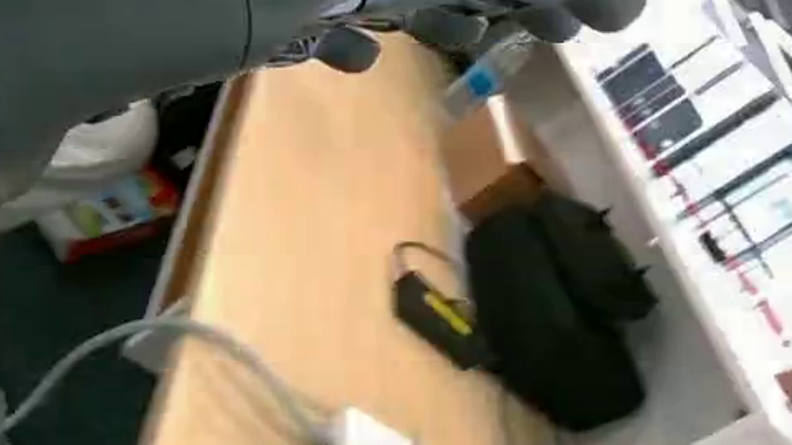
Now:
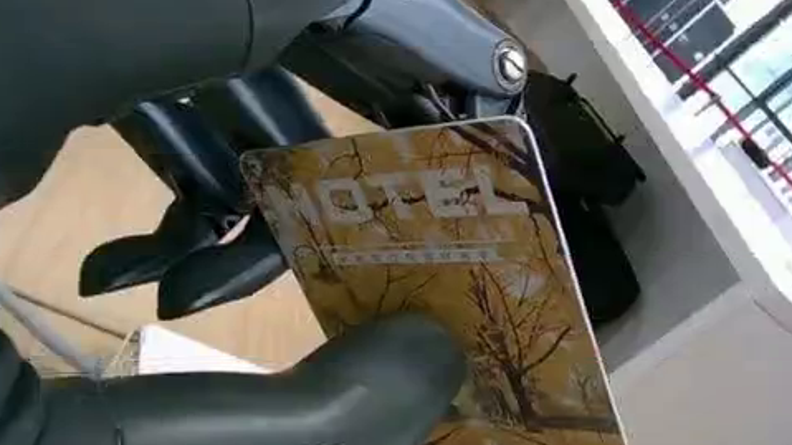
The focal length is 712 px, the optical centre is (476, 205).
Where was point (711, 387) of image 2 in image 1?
out of view
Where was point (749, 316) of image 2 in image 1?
out of view
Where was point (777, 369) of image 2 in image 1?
out of view
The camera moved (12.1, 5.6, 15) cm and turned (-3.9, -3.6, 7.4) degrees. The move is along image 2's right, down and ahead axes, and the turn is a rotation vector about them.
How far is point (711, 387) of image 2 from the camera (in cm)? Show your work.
Match in image 1: out of view, so can't triangulate
Depth ≈ 46.3 cm
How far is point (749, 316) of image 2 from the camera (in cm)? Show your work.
Match in image 1: out of view, so can't triangulate
Depth ≈ 42.7 cm
